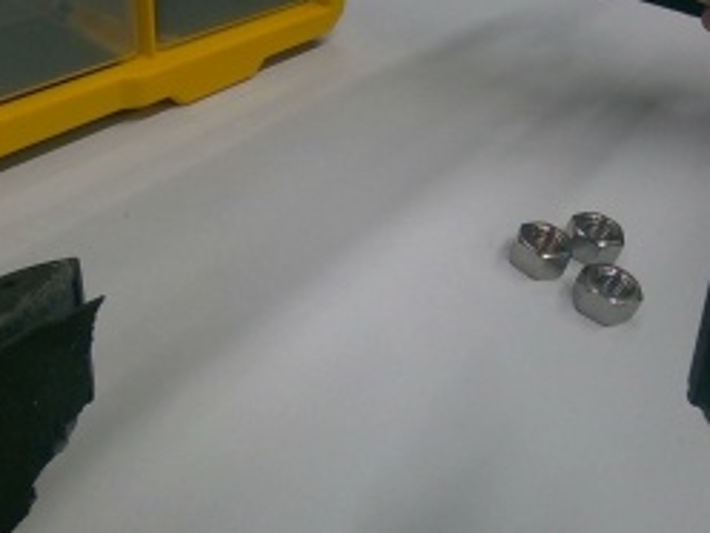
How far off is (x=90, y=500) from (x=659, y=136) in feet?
1.096

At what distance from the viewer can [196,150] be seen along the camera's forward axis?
274mm

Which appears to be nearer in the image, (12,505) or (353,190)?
(12,505)

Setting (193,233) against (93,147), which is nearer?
(193,233)

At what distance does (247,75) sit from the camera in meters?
0.325

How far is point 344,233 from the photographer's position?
0.249 m

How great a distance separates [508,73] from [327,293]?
0.231 meters

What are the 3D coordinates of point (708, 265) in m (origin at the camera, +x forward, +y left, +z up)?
(0.270, -0.151, 0.001)

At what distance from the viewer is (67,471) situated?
0.532 feet

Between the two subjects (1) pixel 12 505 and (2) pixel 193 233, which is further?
(2) pixel 193 233

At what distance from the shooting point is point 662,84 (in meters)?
0.404

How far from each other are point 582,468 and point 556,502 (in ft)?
0.052

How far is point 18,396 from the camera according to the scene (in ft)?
0.222

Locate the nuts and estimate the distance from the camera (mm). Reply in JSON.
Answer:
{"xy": [608, 299], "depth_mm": 225}

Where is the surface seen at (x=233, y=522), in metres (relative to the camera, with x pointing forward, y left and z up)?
(0.161, 0.031, -0.066)

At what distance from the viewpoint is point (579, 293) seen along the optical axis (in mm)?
233

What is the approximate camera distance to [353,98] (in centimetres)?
33.0

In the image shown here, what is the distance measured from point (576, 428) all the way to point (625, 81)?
0.282 m
